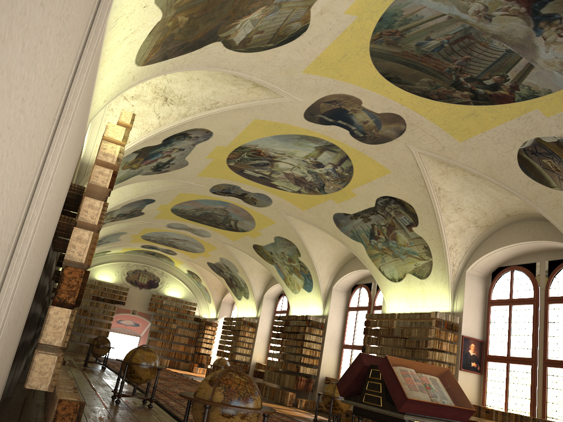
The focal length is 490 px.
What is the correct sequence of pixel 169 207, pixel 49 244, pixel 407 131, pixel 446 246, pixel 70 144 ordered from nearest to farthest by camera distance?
1. pixel 70 144
2. pixel 49 244
3. pixel 407 131
4. pixel 446 246
5. pixel 169 207

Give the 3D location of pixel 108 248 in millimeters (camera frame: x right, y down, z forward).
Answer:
(-11393, 1797, 32017)

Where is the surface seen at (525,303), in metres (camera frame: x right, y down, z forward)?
(6.83, 2.31, 13.65)

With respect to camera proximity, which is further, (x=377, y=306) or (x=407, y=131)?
(x=377, y=306)

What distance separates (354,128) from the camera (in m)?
12.2

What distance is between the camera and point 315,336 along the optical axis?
21.0m

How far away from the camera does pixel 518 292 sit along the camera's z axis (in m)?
14.0

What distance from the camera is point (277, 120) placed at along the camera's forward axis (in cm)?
1223

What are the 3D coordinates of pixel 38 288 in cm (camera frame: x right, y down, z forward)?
(-472, 132, 948)

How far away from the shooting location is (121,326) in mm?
36661

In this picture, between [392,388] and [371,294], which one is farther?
[371,294]

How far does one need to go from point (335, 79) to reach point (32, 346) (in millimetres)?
13843

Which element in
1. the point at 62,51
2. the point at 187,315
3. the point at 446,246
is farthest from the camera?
the point at 187,315

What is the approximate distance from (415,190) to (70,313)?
395 inches

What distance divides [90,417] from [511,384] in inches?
425

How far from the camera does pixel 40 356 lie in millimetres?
6314

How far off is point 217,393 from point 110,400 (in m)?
7.32

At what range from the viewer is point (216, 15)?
677 cm

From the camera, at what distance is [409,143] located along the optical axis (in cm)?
1215

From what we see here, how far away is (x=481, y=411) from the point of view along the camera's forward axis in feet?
43.6

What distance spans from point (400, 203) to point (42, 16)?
13532mm

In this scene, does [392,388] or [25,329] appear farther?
[25,329]

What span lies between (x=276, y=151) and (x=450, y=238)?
5717mm
